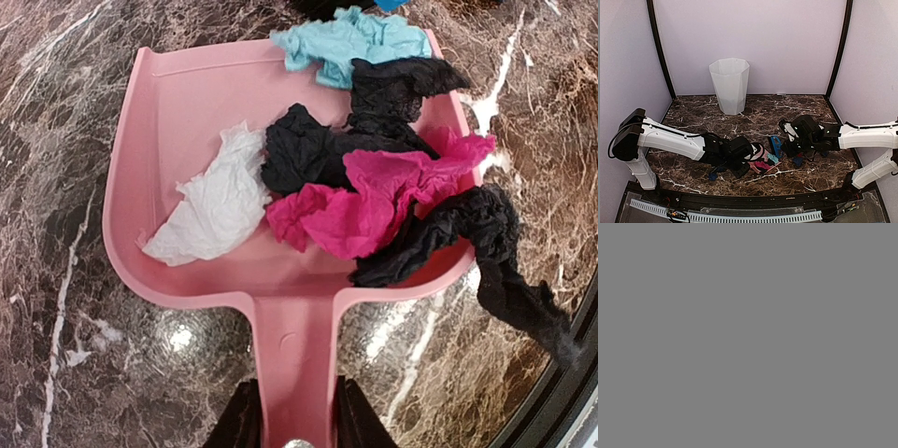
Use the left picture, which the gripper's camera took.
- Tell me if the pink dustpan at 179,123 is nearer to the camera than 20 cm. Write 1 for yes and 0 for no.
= 1
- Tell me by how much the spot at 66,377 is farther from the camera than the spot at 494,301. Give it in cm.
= 4.8
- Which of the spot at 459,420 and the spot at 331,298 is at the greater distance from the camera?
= spot at 459,420
